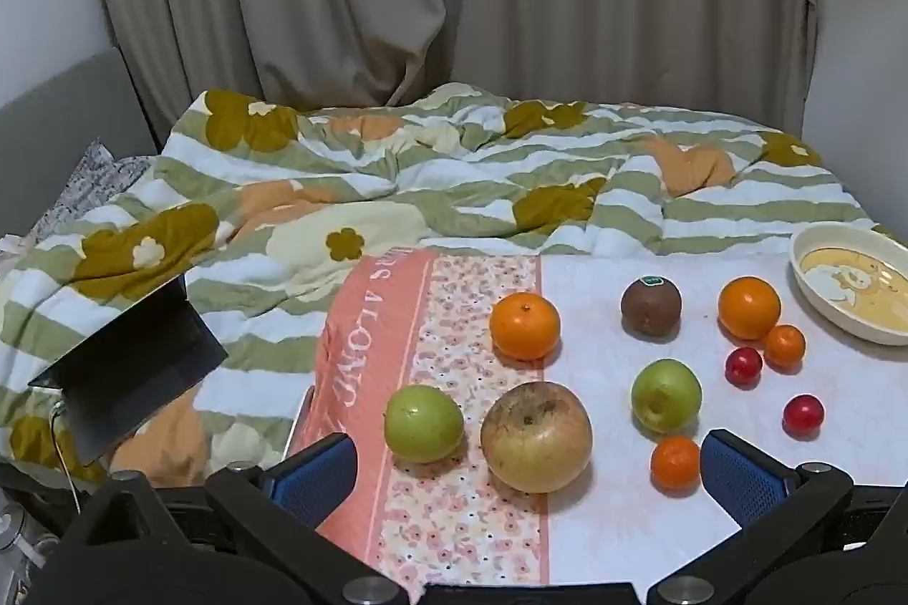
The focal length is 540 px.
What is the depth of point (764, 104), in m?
1.548
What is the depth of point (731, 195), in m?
1.048
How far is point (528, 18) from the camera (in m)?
1.400
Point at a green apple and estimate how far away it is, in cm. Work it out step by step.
Position in the image: (420, 419)
Endpoints: (384, 423), (463, 423)
Size in pixels = 463 - 384 = 79 px
Actual size: about 5.4 cm
Distance from the camera = focal length * actual size / size in pixels = 540 * 5.4 / 79 = 36.9 cm
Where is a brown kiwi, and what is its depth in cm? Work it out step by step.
Position in the image: (651, 303)
Endpoints: (621, 306), (681, 306)
Size in pixels = 681 - 621 = 60 px
Actual size: about 5.3 cm
Distance from the camera = focal length * actual size / size in pixels = 540 * 5.3 / 60 = 47.7 cm
